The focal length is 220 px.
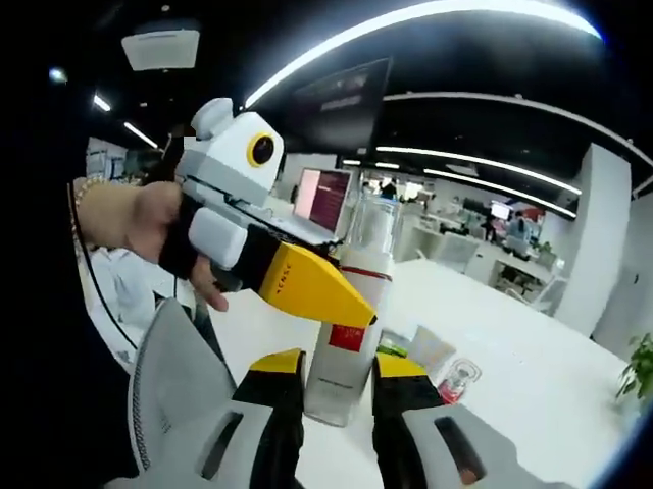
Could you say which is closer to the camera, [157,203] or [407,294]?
[157,203]

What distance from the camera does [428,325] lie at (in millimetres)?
566

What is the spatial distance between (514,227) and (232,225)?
487.9 centimetres

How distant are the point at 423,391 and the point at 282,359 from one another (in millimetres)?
66

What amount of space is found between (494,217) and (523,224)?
1.11 meters

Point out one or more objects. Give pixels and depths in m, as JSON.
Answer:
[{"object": "lit screen", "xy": [327, 199], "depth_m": 0.794}]

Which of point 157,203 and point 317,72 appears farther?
point 317,72

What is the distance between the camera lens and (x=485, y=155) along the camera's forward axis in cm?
368.0

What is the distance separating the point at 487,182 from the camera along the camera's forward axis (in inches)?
187.88

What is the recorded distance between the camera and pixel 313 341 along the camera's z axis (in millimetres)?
442

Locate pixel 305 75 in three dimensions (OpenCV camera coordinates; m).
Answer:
(-0.535, -2.777, 2.447)

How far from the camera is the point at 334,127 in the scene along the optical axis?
2.079 feet

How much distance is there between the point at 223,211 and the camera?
3.63 inches

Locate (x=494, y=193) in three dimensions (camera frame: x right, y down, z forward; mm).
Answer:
(4152, -1667, 4548)

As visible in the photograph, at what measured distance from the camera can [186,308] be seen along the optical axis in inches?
26.98

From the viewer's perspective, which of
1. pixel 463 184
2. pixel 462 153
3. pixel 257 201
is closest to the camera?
pixel 257 201

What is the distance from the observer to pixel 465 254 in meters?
1.79

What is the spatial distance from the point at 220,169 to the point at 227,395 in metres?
0.34
